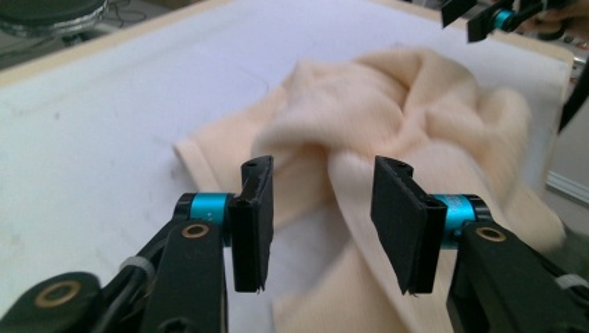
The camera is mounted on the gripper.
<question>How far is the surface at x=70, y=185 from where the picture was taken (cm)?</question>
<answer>Maybe 25.1 cm.</answer>
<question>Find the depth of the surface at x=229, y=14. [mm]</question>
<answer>I'd say 507 mm.</answer>
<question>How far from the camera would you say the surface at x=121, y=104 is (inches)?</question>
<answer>About 13.0 in from the camera.</answer>
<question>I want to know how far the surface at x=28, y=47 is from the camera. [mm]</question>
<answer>It's roughly 1626 mm from the lens.</answer>
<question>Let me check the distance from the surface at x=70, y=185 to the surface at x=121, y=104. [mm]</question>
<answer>114 mm</answer>
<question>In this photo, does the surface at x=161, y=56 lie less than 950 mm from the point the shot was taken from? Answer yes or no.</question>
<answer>Yes</answer>
